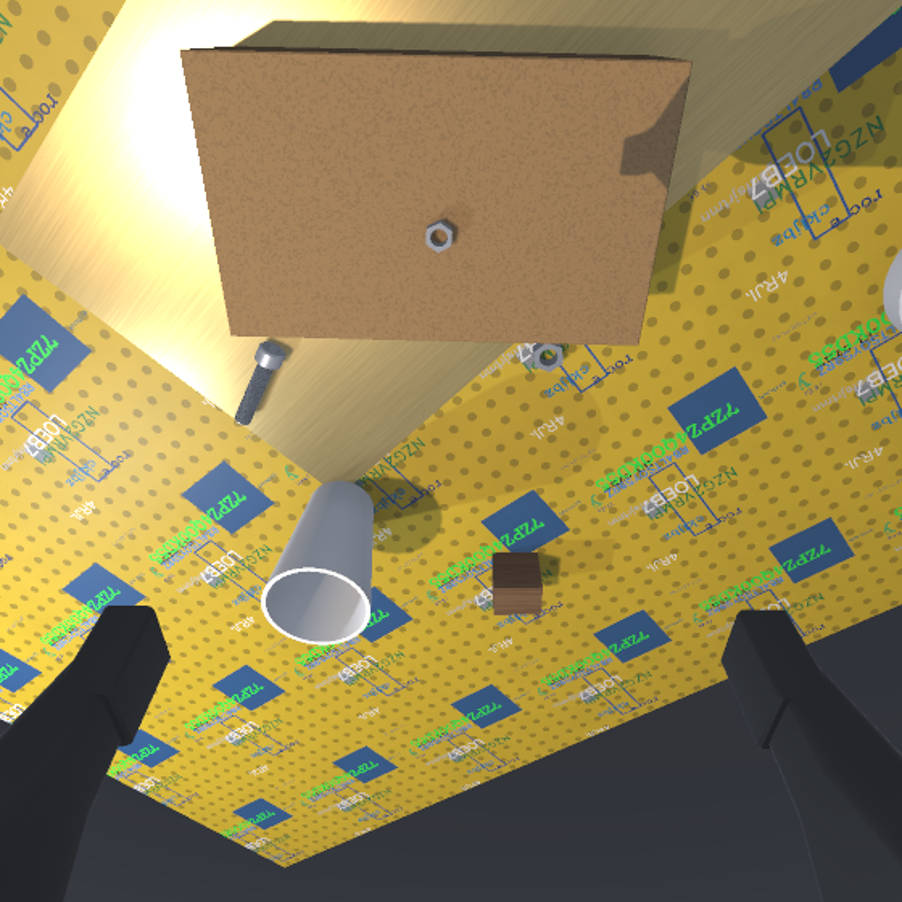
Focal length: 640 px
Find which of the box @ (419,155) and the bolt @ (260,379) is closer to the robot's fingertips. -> My pick is the box.
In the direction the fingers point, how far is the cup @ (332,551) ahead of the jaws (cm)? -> The cup @ (332,551): 25.1 cm.
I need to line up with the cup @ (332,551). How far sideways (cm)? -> 7.8 cm left.
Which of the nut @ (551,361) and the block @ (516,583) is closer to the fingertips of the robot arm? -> Go with the nut.
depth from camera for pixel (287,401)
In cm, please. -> 47.1 cm or so.
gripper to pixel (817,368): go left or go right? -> Right for pixel (817,368).
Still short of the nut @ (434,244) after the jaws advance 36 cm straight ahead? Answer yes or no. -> no
